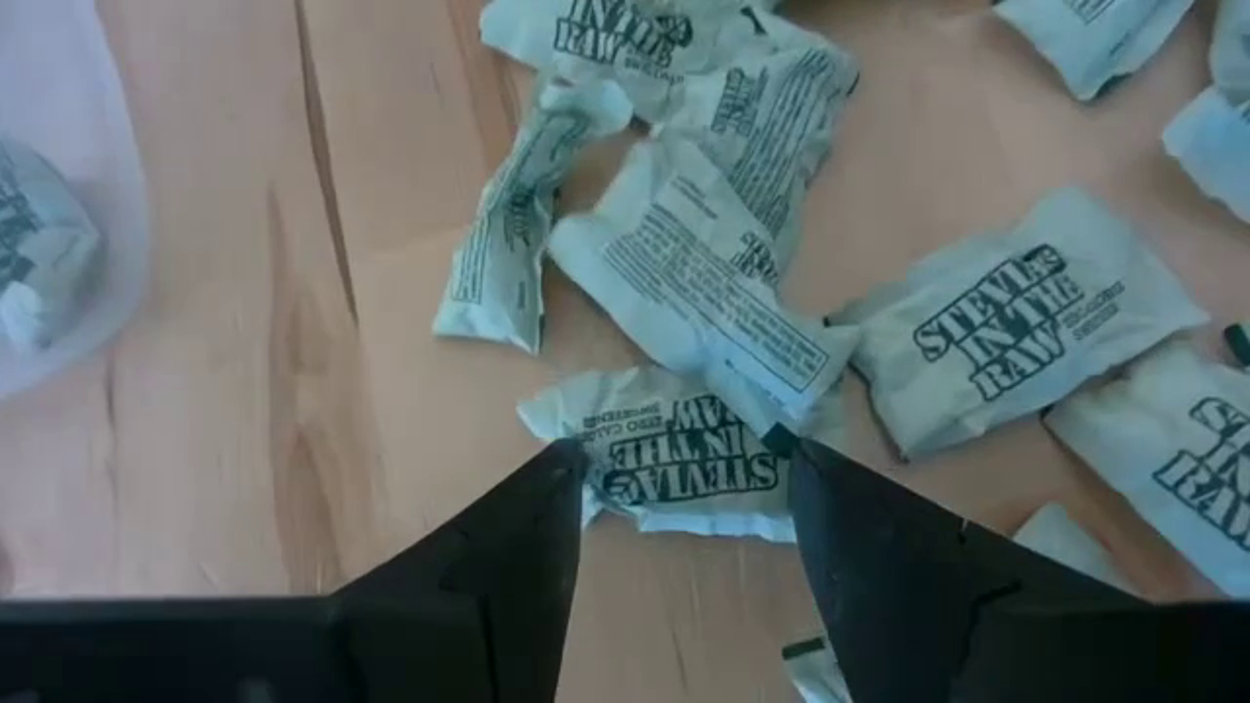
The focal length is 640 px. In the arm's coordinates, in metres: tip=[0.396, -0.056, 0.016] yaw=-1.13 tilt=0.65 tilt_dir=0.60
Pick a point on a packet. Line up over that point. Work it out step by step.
Packet: at (645, 459)
Spot straight below the gripper: (689, 470)
Gap right in the picture ≈ -0.007 m
Gap up in the picture ≈ 0.002 m
Picture right, in the arm's axes = (cos(yaw), sin(yaw)) = (cos(-1.13), sin(-1.13)) = (0.427, -0.904)
Picture up, in the arm's axes = (-sin(yaw), cos(yaw)) = (0.904, 0.427)
Move = gap right * picture right + gap up * picture up = -0.007 * (0.427, -0.904) + 0.002 * (0.904, 0.427) = (-0.001, 0.007) m
Target = tip + move = (0.396, -0.056) + (-0.001, 0.007) = (0.395, -0.049) m
Distance to move = sqrt((-0.001)^2 + 0.007^2) = 0.007 m
Lined up before moving (within 0.02 m)? 0.007 < 0.02, so yes
